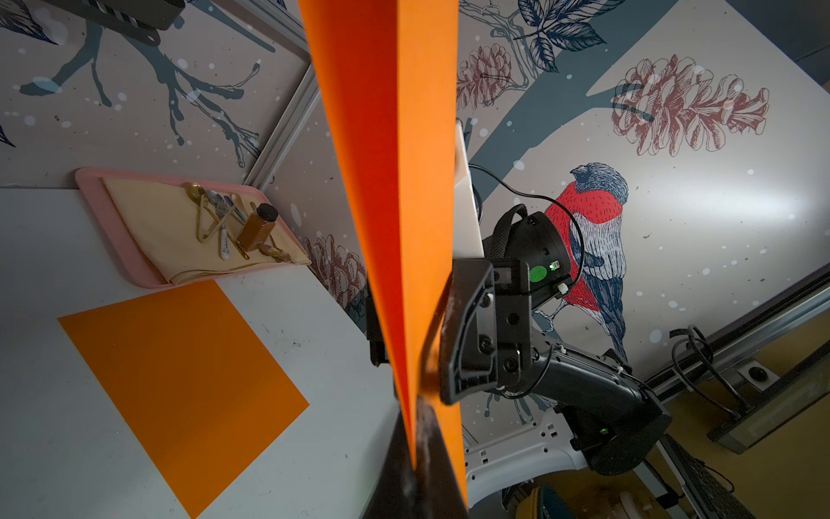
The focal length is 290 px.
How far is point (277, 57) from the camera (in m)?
0.664
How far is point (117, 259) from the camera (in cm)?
46.9
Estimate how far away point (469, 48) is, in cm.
62.6
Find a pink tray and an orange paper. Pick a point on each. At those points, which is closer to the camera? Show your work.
Pink tray: pixel (142, 273), depth ≈ 47.7 cm
Orange paper: pixel (205, 398), depth ≈ 42.7 cm
Depths: 42.7 < 47.7
Answer: orange paper
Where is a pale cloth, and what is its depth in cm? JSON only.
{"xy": [157, 208], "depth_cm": 57.2}
